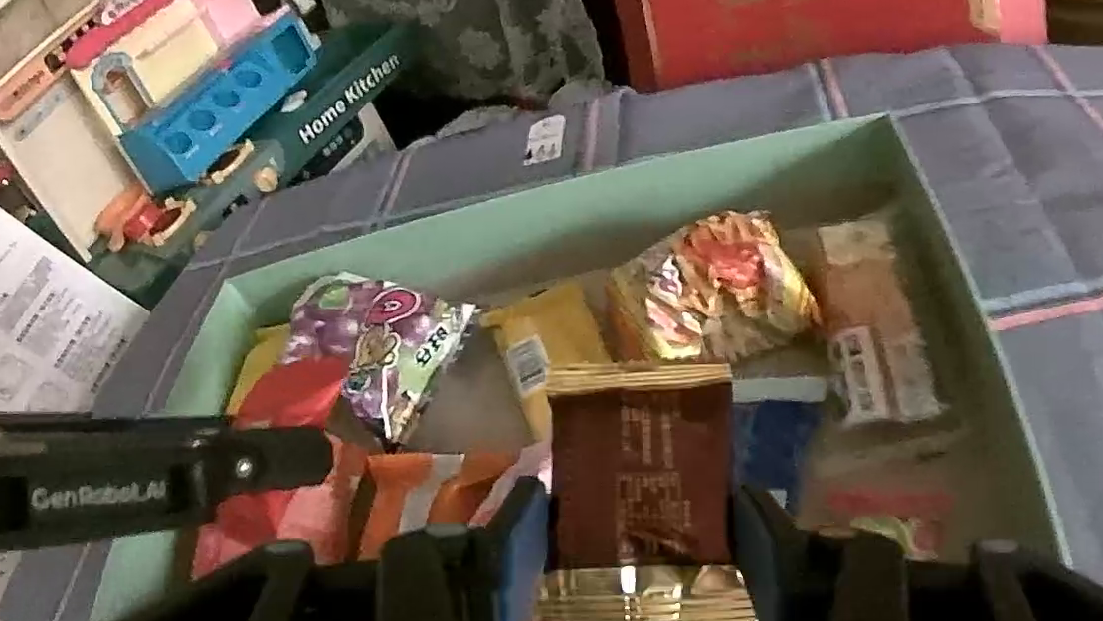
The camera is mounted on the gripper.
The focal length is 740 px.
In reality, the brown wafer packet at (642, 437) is 3.5 centimetres wide.
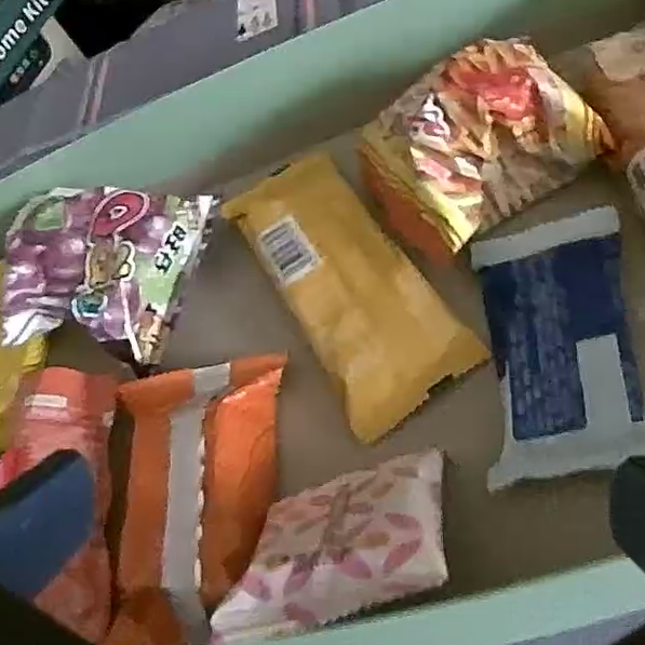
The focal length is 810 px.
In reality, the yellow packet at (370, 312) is 4.6 centimetres wide.
